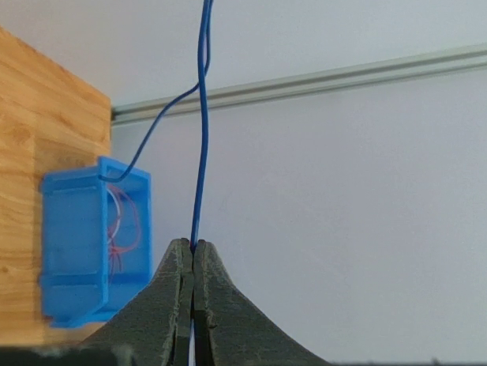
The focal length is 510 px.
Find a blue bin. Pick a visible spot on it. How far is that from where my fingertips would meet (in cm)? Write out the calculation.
Where the fingertips would meet: at (193, 253), depth ≈ 14.9 cm
Blue bin: at (95, 228), depth ≈ 71.8 cm
Forward = object depth - fingertip depth = 71.8 - 14.9 = 56.9 cm
Right of the fingertips ≈ -13.9 cm
Down from the fingertips ≈ 3.9 cm
Straight-line distance = sqrt(forward^2 + right^2 + down^2) = sqrt(56.9^2 + (-13.9)^2 + 3.9^2) = 58.7 cm
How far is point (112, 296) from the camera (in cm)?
84.3
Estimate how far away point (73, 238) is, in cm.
73.3
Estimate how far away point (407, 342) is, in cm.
78.3
